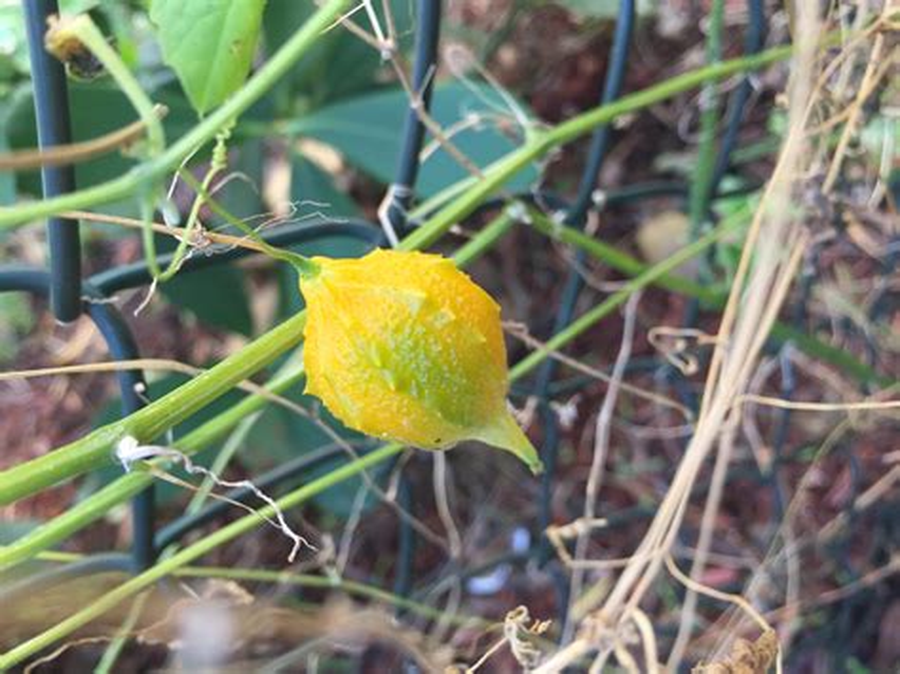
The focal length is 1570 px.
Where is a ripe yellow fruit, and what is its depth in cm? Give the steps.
Pixel: (409, 352)
Endpoints: (306, 270), (542, 468)
Size in the image = √((542 − 306)² + (468 − 270)²) = 308 px
Real size ≈ 6.4 cm
Depth = focal length × real size / size in the image = 1570 × 6.4 / 308 = 32.6 cm
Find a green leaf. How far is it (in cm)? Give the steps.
Pixel: (384, 128)
Endpoints: (293, 128), (519, 141)
Size in the image = √((519 − 293)² + (141 − 128)²) = 226 px
Real size ≈ 7.7 cm
Depth = focal length × real size / size in the image = 1570 × 7.7 / 226 = 53.5 cm
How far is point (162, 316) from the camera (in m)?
0.711
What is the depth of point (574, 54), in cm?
71.3
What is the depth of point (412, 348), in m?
0.328
